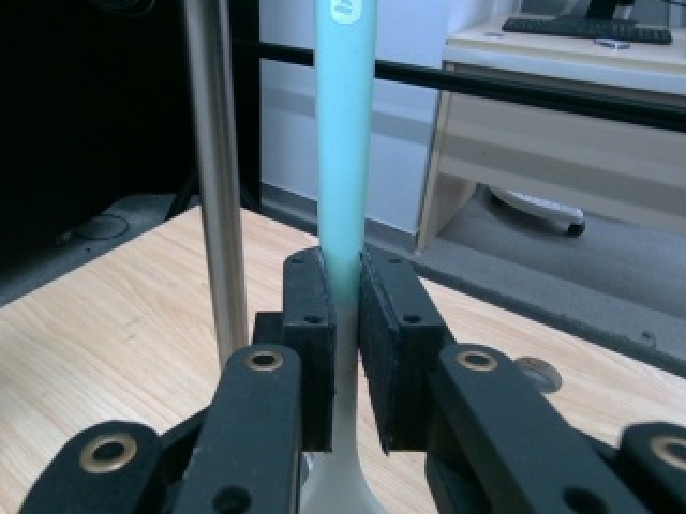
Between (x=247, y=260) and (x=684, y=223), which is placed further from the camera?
(x=684, y=223)

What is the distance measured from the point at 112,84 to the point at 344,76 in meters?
1.812

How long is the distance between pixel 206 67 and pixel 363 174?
0.377 feet

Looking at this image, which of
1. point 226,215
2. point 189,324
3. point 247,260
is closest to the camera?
point 226,215

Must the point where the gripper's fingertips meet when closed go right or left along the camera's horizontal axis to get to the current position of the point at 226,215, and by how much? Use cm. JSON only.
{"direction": "left", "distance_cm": 5.3}

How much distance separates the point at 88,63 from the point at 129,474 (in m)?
1.780

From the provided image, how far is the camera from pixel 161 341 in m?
0.501

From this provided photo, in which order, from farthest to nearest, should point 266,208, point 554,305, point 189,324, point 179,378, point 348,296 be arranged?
point 266,208 → point 554,305 → point 189,324 → point 179,378 → point 348,296

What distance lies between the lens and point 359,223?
98 mm

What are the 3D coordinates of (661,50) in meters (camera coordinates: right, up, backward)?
(0.820, 0.536, -1.277)

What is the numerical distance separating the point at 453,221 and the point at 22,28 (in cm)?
166.9

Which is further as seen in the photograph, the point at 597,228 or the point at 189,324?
the point at 597,228

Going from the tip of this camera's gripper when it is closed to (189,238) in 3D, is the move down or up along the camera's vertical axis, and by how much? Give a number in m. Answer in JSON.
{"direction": "up", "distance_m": 0.033}

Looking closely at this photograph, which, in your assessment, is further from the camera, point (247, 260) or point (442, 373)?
point (247, 260)

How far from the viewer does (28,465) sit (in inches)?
14.69

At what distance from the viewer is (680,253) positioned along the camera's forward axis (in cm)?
191.4

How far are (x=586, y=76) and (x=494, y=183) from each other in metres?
0.414

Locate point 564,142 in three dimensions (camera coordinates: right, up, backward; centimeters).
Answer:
(62.8, 32.7, -138.4)

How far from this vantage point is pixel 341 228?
96 millimetres

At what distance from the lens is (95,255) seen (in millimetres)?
1631

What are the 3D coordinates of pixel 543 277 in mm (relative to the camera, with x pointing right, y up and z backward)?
(711, -73, -1731)

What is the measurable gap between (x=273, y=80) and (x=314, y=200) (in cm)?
49.0

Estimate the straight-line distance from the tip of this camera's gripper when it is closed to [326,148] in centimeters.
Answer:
3.6

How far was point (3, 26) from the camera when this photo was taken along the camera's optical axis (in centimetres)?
121.6

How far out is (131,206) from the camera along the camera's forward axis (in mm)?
1941

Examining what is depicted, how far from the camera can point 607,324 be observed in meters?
1.534

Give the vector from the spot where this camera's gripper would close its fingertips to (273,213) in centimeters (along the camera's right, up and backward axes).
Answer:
(-29.6, 19.2, -184.4)
